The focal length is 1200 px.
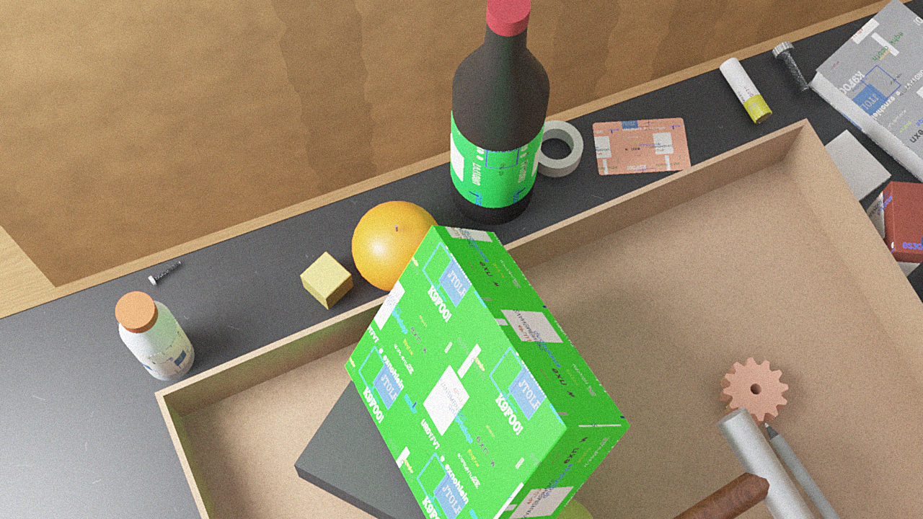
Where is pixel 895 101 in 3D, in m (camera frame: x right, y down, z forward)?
(0.402, -0.146, 1.110)

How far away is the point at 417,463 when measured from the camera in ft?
2.983

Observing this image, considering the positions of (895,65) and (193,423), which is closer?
(193,423)

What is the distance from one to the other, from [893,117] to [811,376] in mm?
258

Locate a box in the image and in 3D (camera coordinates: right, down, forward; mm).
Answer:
[481,386], at (14, 91, 861)

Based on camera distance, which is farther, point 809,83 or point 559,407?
point 809,83

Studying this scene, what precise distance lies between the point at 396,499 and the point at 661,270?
326 mm

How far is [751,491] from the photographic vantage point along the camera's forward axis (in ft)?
3.004

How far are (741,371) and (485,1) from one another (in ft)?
2.069

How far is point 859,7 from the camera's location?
1.892 meters

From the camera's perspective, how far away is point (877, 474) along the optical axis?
39.77 inches

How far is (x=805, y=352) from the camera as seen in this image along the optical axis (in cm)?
104.8

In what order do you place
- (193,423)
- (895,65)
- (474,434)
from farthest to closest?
1. (895,65)
2. (193,423)
3. (474,434)

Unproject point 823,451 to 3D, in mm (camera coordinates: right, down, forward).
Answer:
(306, 163, 1016)

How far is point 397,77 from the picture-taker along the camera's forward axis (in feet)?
5.041

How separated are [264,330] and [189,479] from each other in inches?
6.62

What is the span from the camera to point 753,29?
5.954 feet

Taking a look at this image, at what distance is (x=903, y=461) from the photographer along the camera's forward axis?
39.94 inches

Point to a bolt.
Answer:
(163, 273)
